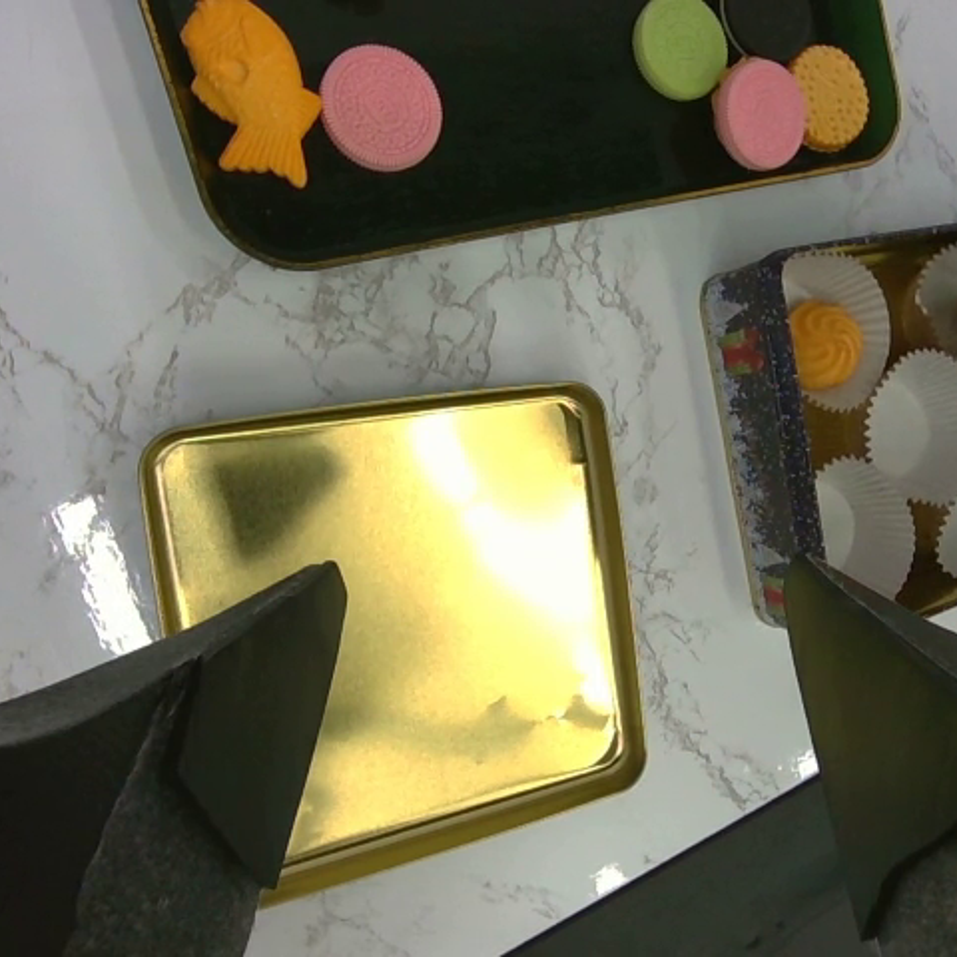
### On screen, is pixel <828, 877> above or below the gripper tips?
below

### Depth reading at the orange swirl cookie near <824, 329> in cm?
approx. 35.2 cm

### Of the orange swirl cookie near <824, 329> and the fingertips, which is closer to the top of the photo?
the orange swirl cookie near <824, 329>

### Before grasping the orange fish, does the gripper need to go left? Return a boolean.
true

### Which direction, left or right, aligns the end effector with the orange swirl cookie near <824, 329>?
right

